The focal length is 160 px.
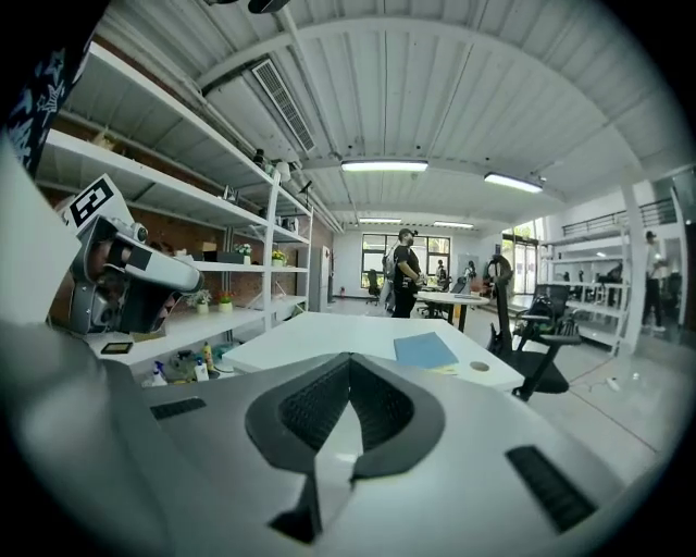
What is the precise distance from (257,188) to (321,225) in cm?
329.6

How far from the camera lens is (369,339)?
22.44 inches

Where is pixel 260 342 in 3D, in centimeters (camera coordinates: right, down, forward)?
(-29.8, 22.2, 48.1)

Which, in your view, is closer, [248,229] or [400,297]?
[248,229]

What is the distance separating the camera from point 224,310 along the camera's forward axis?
3.930ft

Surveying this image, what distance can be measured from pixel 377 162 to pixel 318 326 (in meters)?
2.155

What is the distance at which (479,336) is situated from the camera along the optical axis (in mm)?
2437

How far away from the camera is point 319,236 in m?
4.644

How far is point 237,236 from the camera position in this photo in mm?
1712

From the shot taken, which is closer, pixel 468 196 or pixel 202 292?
pixel 202 292

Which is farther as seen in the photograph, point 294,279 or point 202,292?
point 294,279

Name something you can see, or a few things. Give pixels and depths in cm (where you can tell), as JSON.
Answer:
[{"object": "black office chair", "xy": [547, 376]}, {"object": "person", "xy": [407, 272], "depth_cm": 200.9}]

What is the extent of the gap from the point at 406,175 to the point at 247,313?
3.257 meters

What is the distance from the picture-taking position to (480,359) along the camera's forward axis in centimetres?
37.7

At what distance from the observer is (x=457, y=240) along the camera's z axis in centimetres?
502.4

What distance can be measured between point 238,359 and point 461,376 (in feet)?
1.874

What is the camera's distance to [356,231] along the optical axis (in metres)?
5.558

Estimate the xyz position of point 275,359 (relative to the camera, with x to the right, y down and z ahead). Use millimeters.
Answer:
(-204, 231, 397)
